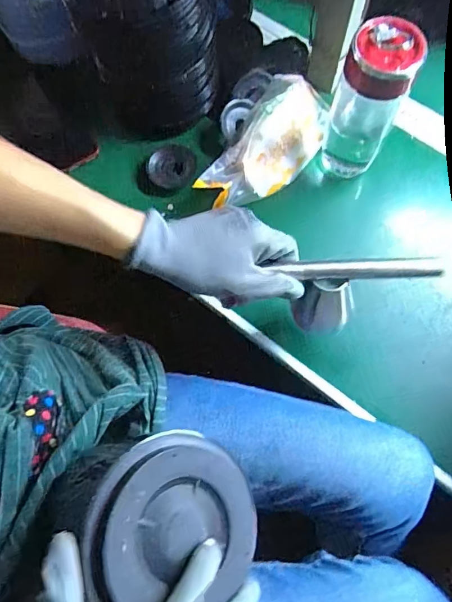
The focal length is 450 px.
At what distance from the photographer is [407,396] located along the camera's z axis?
48.5 centimetres

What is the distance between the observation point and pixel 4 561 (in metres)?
0.335

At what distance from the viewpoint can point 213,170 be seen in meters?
0.512

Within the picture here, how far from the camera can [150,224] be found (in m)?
0.367

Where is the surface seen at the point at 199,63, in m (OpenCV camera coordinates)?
(-0.030, -0.271, 0.511)

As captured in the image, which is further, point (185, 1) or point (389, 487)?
point (185, 1)

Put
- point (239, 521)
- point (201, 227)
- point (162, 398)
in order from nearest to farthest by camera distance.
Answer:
point (239, 521) < point (201, 227) < point (162, 398)

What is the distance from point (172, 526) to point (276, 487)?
0.145 m

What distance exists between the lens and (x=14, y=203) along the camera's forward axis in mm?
330

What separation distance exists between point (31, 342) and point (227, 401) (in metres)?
0.205

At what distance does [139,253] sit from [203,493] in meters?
0.183

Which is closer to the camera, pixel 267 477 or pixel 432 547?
pixel 267 477

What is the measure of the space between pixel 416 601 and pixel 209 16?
577mm

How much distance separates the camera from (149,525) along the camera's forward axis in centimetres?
28.4

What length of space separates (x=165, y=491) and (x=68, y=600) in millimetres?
78

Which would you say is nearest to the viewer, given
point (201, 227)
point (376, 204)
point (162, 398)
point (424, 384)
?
point (201, 227)

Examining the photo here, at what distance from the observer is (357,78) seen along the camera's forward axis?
437 mm

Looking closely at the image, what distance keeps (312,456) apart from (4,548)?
256 mm

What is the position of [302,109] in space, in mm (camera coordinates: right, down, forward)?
(93, -233, 547)

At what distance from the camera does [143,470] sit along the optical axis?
0.945ft

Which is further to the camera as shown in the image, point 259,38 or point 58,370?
point 259,38

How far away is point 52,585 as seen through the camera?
254mm

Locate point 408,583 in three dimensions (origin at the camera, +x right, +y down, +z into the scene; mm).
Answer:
(154, 238, 378)
